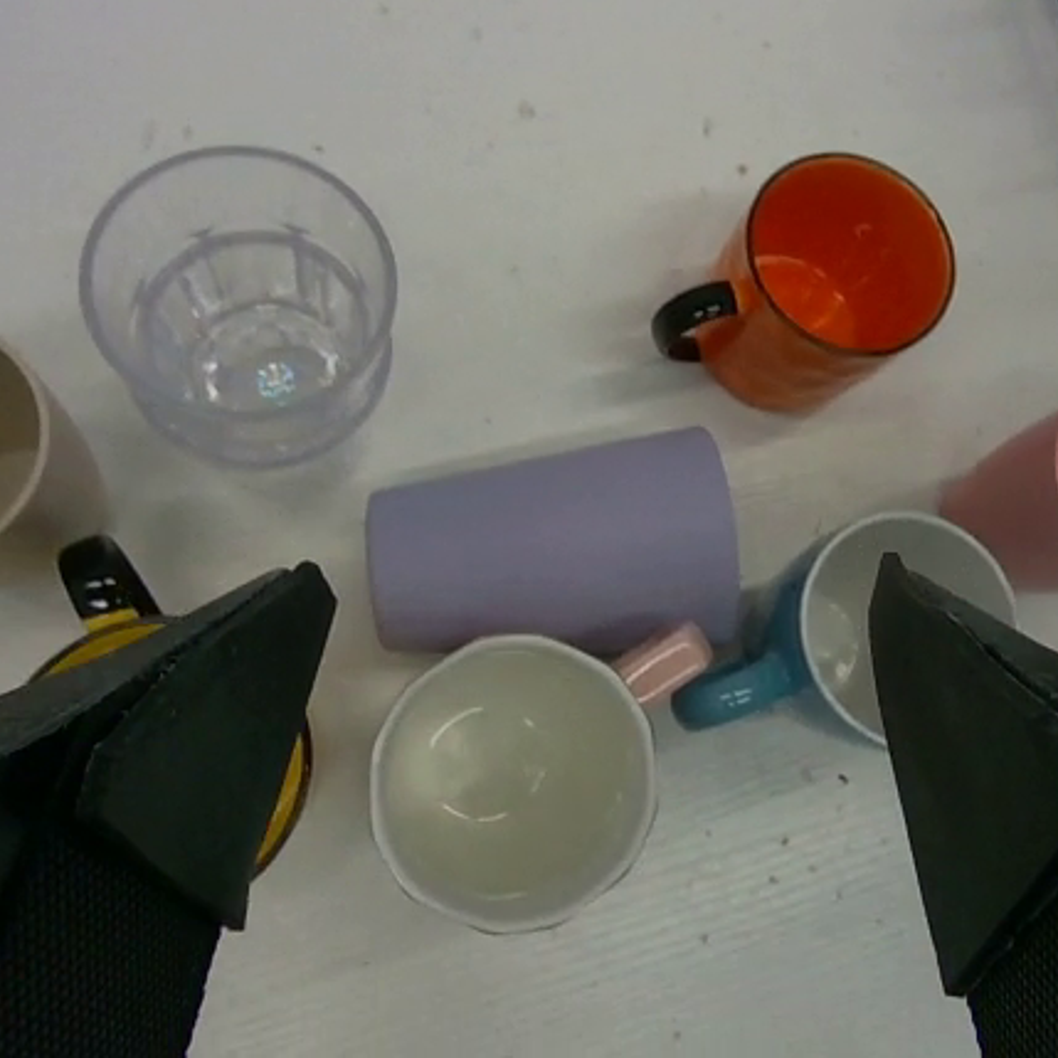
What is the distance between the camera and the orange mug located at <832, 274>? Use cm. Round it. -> Looks like 45cm.
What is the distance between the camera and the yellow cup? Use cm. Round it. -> Looks like 29cm.
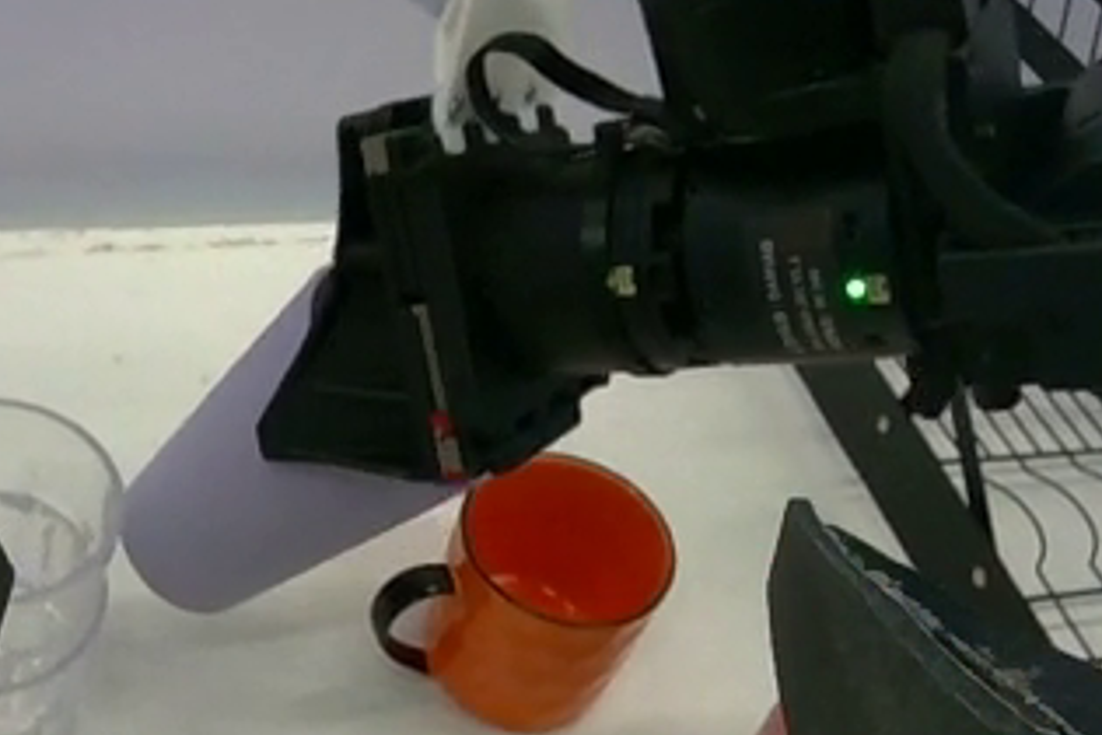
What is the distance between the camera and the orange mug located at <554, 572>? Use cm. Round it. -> Looks like 60cm.
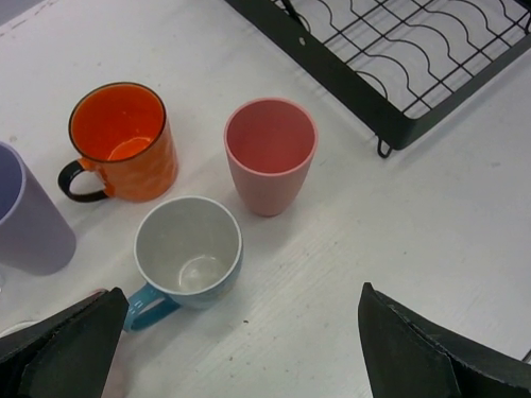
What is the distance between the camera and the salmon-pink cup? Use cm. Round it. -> Looks like 39cm.
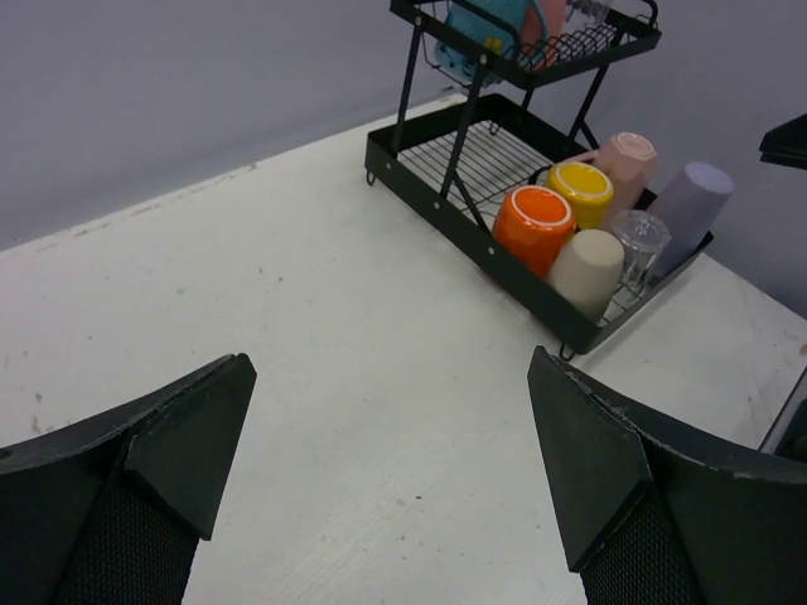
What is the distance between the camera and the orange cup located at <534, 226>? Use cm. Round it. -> Looks like 53cm.
